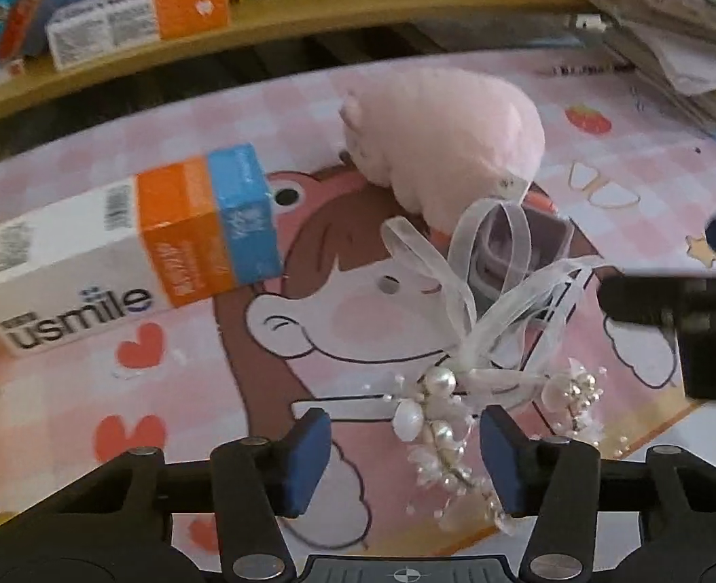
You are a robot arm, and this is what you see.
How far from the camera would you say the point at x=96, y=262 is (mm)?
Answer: 196
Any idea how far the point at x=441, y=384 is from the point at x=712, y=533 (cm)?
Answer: 13.2
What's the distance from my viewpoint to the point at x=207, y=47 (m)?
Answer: 0.359
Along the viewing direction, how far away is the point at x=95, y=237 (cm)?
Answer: 19.2
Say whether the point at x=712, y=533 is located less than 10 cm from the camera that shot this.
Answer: Yes
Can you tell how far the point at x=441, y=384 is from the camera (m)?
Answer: 0.186
